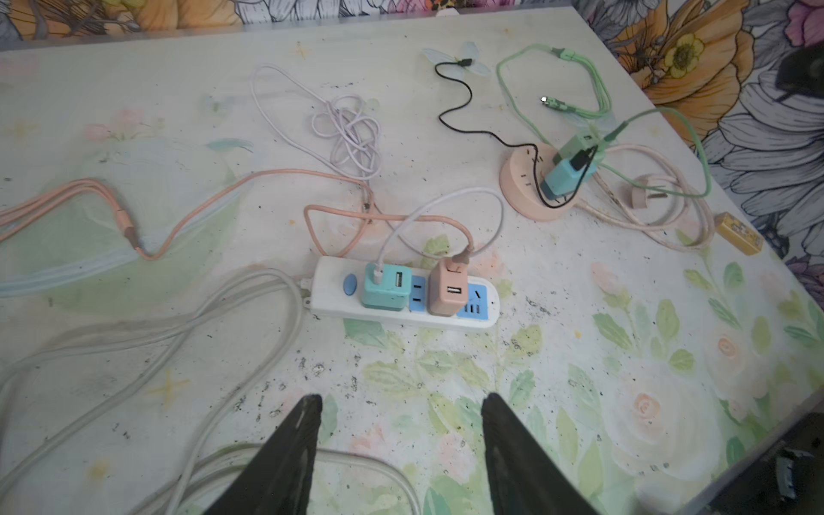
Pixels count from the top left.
**Question:** Need the left-right offset of the white power strip seen at column 330, row 301 wrt the fingertips.
**Answer:** Should be 0.07 meters to the left.

**Question:** Distance from the end of the fingers to the teal charger seen at column 387, row 295, please.
**Answer:** 0.15 meters away.

